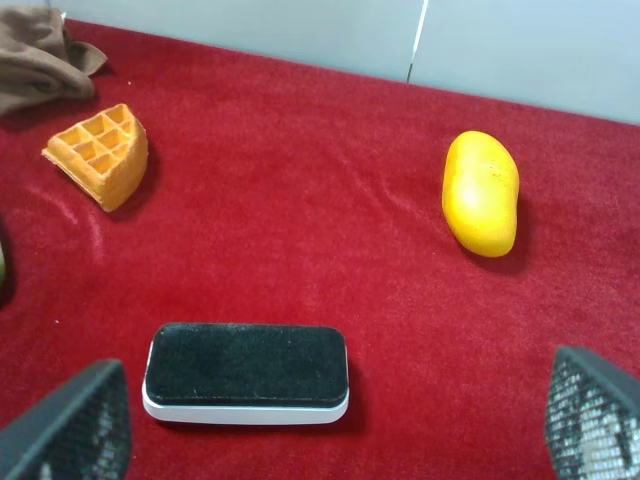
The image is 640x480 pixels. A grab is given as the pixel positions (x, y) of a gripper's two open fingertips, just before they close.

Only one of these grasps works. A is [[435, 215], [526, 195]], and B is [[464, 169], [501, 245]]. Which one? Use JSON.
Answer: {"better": "A", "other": "too_narrow"}

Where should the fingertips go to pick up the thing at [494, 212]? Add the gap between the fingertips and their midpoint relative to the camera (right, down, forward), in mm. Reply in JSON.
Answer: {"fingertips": [[429, 188], [527, 208]], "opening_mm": 82, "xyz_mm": [131, -36, 515]}

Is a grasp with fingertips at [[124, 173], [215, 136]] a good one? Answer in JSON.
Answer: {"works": false, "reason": "finger_hits_object"}

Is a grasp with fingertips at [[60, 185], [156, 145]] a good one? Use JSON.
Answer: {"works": true}

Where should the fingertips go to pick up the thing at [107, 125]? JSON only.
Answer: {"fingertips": [[45, 174], [156, 157]]}

